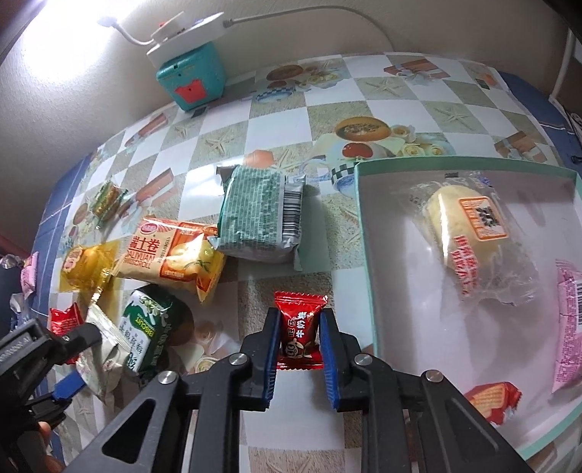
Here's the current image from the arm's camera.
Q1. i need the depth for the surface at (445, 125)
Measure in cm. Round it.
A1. 19 centimeters

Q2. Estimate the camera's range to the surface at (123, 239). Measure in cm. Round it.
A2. 21 centimeters

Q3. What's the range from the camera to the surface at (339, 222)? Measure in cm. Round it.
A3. 17 centimeters

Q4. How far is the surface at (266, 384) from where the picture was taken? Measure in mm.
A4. 67 millimeters

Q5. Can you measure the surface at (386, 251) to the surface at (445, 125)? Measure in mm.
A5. 164 millimeters

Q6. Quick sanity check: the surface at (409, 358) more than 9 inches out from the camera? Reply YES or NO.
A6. NO

